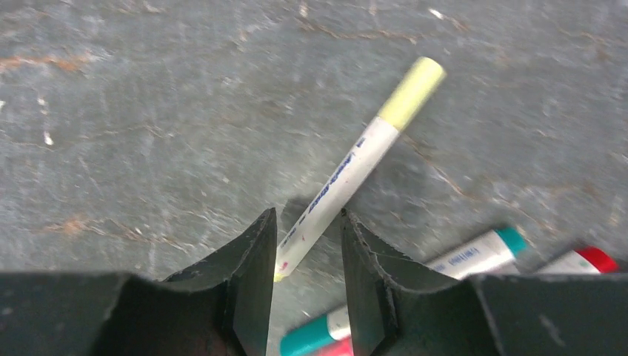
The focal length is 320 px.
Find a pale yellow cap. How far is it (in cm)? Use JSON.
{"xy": [426, 74], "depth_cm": 13.5}
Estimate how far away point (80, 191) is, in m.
0.197
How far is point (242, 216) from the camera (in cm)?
16.9
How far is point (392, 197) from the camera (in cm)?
14.7
